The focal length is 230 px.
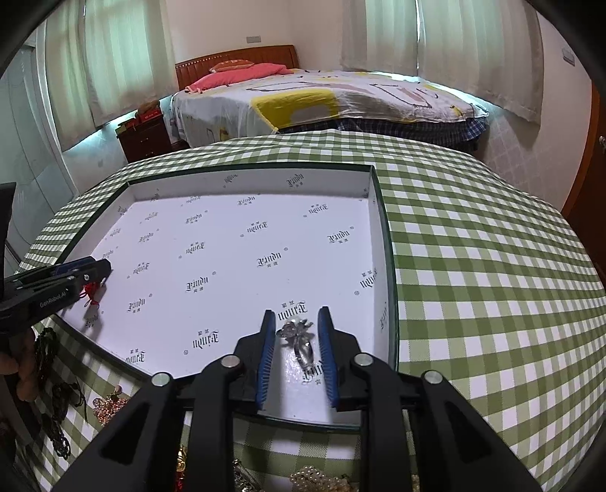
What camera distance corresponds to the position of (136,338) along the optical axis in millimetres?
135

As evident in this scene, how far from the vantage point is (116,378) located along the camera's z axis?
114 millimetres

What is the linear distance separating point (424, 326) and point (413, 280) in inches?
1.47

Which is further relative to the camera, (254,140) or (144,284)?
(254,140)

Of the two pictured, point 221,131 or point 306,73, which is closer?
point 221,131

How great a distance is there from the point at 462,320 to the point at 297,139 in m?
0.400

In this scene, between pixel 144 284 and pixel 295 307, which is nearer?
pixel 295 307

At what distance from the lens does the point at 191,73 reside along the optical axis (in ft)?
5.076

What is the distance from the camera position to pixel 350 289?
0.500ft

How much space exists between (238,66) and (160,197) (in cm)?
209.7

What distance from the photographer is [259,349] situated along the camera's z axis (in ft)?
0.274

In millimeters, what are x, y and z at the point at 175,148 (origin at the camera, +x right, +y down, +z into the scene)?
(-1159, -1083, 1850)

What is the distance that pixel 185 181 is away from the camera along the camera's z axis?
247 mm

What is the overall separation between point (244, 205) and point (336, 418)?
204 millimetres

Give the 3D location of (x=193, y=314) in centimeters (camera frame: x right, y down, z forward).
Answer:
(-7.1, 3.8, 14.8)

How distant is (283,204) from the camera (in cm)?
22.4

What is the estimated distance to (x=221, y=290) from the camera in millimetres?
161

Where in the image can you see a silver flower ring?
(299, 335)
